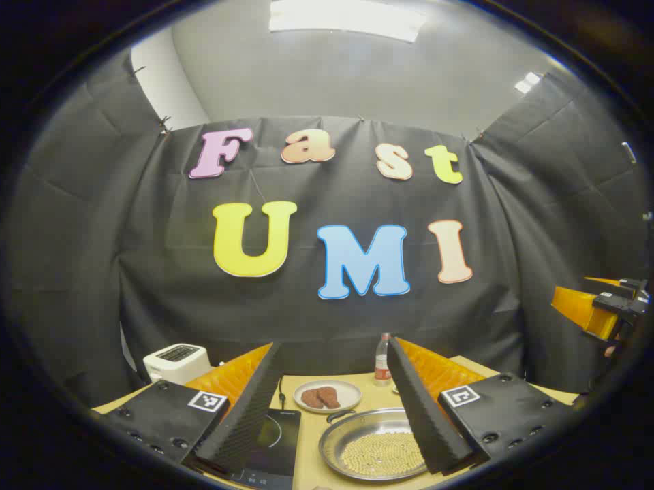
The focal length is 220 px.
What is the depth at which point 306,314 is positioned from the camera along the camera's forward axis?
80.0cm

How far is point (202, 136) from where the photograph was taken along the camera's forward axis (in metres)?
0.945

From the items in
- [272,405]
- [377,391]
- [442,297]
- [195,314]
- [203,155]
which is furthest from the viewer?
[203,155]

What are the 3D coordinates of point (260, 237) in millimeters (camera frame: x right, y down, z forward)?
(-271, -37, 858)

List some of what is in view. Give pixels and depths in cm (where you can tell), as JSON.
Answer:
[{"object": "bottle", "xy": [383, 359]}, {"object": "black induction cooktop", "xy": [274, 442]}, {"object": "wooden table", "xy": [311, 435]}, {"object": "white toaster", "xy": [177, 361], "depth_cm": 43.6}, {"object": "pot", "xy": [377, 454]}]

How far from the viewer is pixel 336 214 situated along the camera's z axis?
0.912 metres

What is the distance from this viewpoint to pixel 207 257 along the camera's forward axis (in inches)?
31.48

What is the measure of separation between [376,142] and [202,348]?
1301mm

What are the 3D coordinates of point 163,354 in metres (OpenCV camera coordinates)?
(-0.513, 0.386, 0.446)

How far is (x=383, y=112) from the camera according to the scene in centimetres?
197.7

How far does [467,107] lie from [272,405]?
3163 mm

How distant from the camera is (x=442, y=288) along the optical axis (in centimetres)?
84.4

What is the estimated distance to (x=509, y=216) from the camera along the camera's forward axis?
2.736 ft

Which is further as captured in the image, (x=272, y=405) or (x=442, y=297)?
(x=442, y=297)

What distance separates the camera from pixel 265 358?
111mm

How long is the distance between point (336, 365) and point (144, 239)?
3.535 ft

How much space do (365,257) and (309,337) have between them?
0.427 metres

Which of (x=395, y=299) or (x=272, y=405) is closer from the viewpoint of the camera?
(x=272, y=405)
